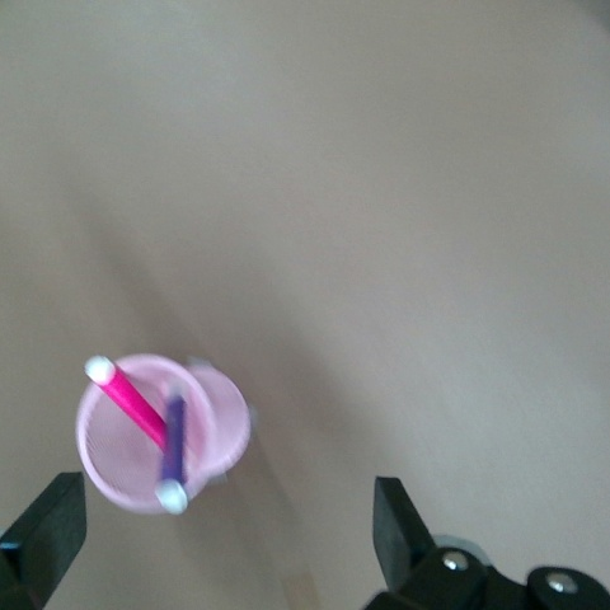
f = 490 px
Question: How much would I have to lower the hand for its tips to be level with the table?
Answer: The drop is 21.4 centimeters.

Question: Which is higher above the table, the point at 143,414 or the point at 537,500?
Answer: It's the point at 143,414.

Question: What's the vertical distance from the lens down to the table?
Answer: The camera is at 38.0 centimeters.

